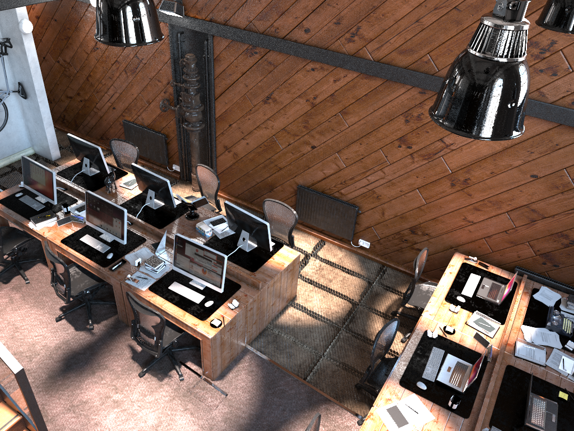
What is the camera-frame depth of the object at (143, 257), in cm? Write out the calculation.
Opposite edges: (128, 261), (150, 251)
Real size parallel to the image plane ≈ 30.5 cm
Apparent size = √((150 - 128)² + (261 - 251)²) = 24 px
Focal length ≈ 500 px
Distance from the camera = focal length × real size / apparent size = 500 × 30.5 / 24 = 635.4 cm
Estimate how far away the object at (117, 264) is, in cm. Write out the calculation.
Opposite edges: (111, 270), (124, 260)
Real size parallel to the image plane ≈ 20.2 cm
Apparent size = √((124 - 111)² + (270 - 260)²) = 16 px
Distance from the camera = focal length × real size / apparent size = 500 × 20.2 / 16 = 631.2 cm
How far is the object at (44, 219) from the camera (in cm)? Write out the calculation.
Opposite edges: (29, 226), (55, 216)
Real size parallel to the image plane ≈ 37.4 cm
Apparent size = √((55 - 29)² + (226 - 216)²) = 28 px
Distance from the camera = focal length × real size / apparent size = 500 × 37.4 / 28 = 667.9 cm
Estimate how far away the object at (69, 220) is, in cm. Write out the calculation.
Opposite edges: (56, 222), (84, 218)
Real size parallel to the image plane ≈ 36.7 cm
Apparent size = √((84 - 56)² + (222 - 218)²) = 28 px
Distance from the camera = focal length × real size / apparent size = 500 × 36.7 / 28 = 655.4 cm
